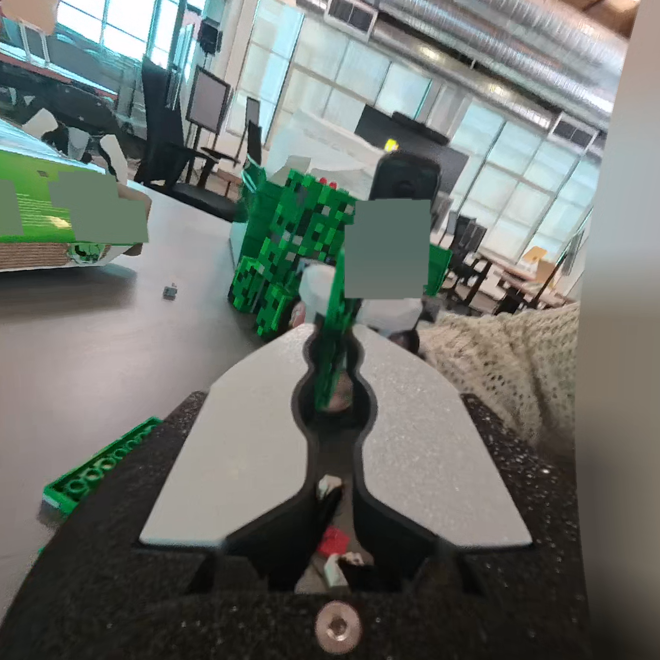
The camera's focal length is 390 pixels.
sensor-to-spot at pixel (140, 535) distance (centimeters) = 6.2
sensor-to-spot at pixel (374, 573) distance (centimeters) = 17.6
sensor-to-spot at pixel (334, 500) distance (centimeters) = 20.7
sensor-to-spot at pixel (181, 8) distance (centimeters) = 297.8
